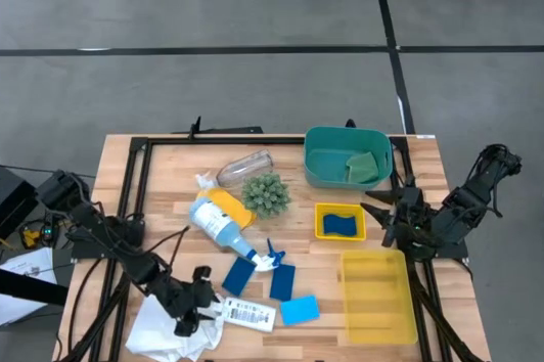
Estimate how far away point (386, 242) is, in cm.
72.0
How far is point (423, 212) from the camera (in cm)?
72.3
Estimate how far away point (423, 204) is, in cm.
72.5
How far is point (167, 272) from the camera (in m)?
0.752
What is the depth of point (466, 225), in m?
0.628
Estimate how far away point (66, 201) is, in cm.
70.2
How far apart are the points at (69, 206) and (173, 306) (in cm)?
31.8
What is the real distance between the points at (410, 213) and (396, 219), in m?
0.060
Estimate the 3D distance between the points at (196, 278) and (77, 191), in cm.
36.8
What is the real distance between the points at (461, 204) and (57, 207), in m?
0.862
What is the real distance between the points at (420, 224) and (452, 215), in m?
0.092
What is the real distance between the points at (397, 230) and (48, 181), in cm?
75.0
